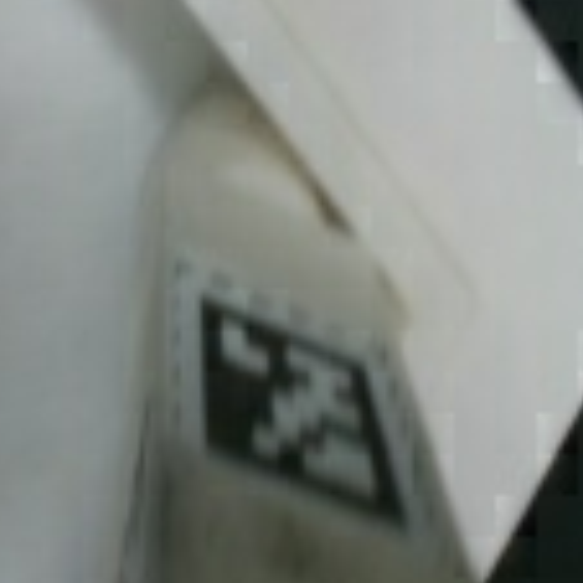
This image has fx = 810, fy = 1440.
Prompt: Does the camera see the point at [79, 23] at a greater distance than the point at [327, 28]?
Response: Yes.

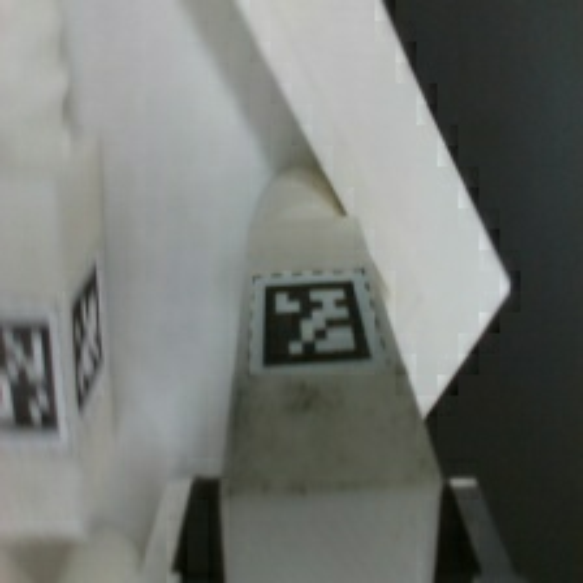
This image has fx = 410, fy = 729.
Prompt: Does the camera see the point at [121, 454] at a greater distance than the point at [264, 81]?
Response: Yes.

